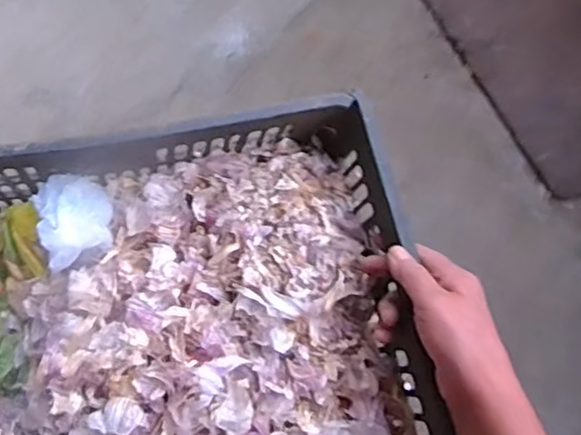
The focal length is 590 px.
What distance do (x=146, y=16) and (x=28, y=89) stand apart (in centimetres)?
45.5

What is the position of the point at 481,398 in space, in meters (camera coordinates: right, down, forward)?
(0.116, 0.115, 0.442)

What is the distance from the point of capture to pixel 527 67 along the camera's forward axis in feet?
5.723

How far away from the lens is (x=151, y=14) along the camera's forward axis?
71.98 inches

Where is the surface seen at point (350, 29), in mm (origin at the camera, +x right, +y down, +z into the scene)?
(160, -554, 1776)

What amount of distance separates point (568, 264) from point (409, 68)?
1.999ft

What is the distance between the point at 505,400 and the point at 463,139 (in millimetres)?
1310

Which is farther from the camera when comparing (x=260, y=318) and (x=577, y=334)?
(x=577, y=334)

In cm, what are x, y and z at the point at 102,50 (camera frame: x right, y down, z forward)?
(-61.0, -54.2, 180.6)

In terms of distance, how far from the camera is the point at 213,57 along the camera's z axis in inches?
68.41

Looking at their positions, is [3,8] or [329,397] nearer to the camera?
[329,397]

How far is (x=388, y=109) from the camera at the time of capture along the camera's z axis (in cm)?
172.9

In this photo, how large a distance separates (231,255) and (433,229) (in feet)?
4.067

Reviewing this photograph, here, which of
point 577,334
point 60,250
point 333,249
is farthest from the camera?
point 577,334

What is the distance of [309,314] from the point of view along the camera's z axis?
0.522 meters

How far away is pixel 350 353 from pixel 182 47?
142.8cm

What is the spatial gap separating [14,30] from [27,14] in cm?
7.8

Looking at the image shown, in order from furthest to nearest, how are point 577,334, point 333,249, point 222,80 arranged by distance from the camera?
point 222,80, point 577,334, point 333,249

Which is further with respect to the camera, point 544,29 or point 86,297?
point 544,29

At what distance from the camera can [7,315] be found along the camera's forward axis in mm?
536

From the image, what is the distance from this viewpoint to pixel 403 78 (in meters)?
1.726

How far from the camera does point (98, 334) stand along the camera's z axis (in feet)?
1.663

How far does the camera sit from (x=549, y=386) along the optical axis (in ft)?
5.126
